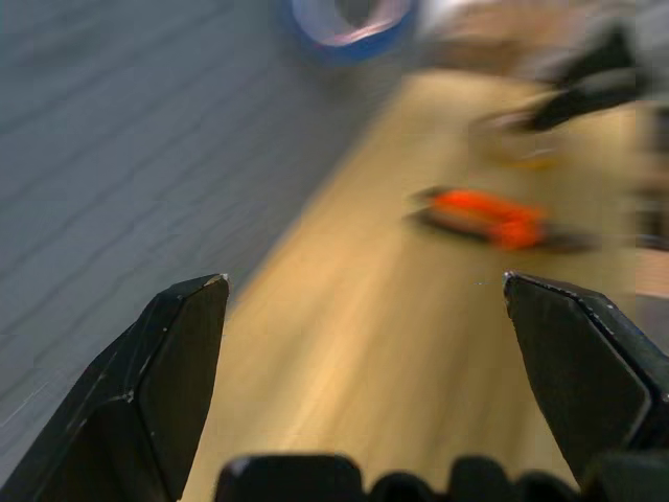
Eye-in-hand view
### What is the distance between the camera and the spot at pixel (95, 326)? In m, please.
The spot at pixel (95, 326) sits about 0.224 m away.

### I need to know if the spot at pixel (107, 236) is closer than 0.11 m to the camera.
no

### How far does the camera sit from the spot at pixel (134, 127)? In m, please.
0.209 m from the camera.

### Give me the range from the camera to the spot at pixel (137, 241). In m, please.
0.232 m.

### Give me the range from the camera to the spot at pixel (573, 295). In m, please.
0.079 m from the camera.

### Quick one: depth of the spot at pixel (635, 352)? In m, please.
Roughly 0.065 m.

